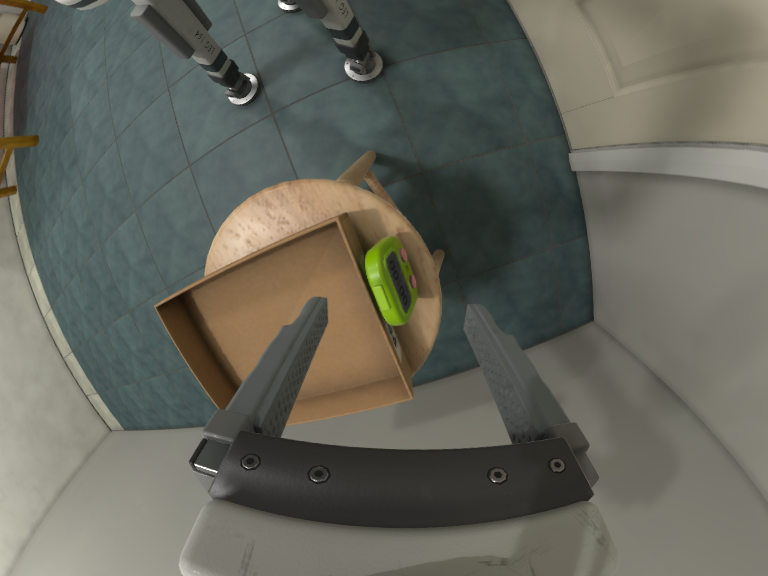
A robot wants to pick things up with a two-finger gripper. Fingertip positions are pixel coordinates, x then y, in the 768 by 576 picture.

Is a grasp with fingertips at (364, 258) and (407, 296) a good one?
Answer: No

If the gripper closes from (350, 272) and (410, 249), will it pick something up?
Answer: Yes

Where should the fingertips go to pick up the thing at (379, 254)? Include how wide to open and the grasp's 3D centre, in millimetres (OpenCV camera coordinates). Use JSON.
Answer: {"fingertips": [[358, 292], [419, 268]], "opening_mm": 57, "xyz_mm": [4, -6, 250]}

